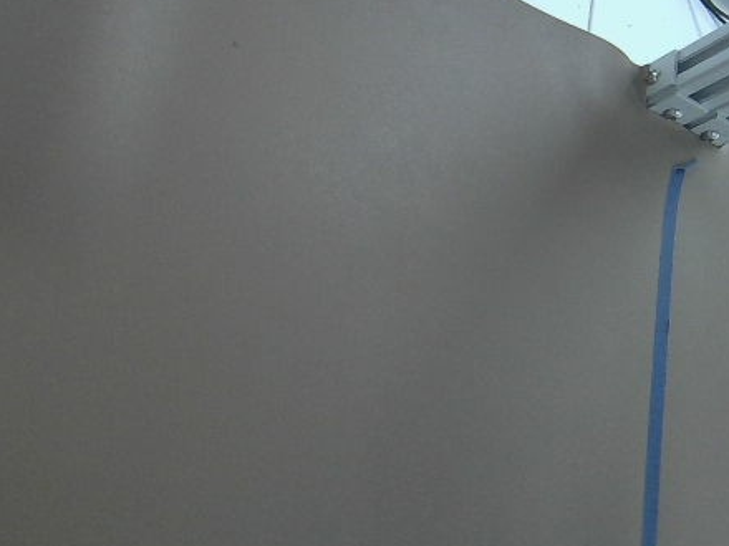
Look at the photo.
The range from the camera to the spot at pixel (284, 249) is 0.35 meters.
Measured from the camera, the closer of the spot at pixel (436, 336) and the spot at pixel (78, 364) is the spot at pixel (78, 364).
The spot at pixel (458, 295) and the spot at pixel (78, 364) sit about 0.18 meters from each other.
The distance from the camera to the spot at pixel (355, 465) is 0.34 meters.
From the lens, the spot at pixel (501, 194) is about 0.42 meters away.
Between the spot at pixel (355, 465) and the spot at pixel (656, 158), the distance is 0.28 meters.
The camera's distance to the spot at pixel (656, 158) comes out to 0.48 meters.
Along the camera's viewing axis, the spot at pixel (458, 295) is 0.39 meters out.
